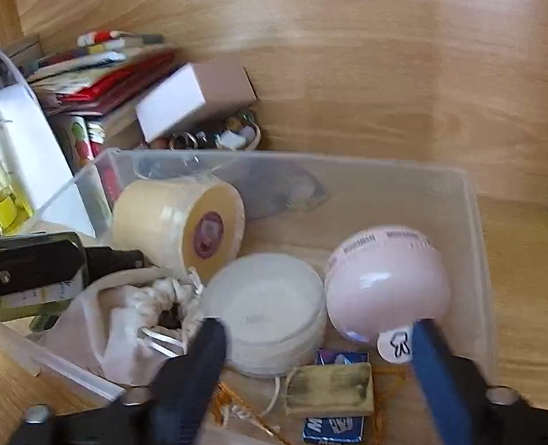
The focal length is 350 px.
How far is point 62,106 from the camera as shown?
0.232 m

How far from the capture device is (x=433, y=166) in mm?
180

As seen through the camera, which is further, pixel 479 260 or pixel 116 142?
pixel 116 142

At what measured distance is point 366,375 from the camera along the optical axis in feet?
0.475

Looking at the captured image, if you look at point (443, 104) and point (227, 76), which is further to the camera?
point (227, 76)

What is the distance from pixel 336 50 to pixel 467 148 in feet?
0.425

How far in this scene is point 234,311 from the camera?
0.172m

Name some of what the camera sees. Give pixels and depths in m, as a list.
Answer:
- bin [480, 259]: 0.124 m
- block [329, 391]: 0.144 m

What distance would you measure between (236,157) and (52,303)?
13.5cm

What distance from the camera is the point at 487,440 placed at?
0.053m

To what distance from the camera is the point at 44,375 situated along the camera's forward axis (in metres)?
0.190

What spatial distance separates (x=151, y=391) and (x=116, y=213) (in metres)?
0.161

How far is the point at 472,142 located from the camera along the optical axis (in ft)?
0.804

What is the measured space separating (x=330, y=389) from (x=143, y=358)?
3.36 inches

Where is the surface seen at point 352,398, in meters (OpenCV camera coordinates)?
(0.033, 0.077, 0.139)

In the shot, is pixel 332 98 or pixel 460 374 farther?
pixel 332 98

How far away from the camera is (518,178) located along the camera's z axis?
242mm

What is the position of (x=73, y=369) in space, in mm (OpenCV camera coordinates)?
(-76, 53, 109)
